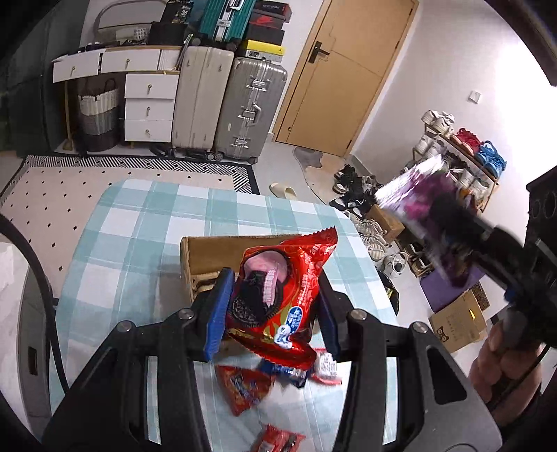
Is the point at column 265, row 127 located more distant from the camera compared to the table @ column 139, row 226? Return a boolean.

true

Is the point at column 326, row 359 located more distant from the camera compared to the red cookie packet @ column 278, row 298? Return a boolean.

true

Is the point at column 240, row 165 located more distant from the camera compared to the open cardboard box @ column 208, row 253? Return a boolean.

true

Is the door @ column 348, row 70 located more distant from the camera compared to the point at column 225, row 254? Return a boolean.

true

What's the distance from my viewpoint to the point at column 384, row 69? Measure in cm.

180.8 cm

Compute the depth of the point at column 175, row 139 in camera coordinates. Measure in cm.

150.3 cm

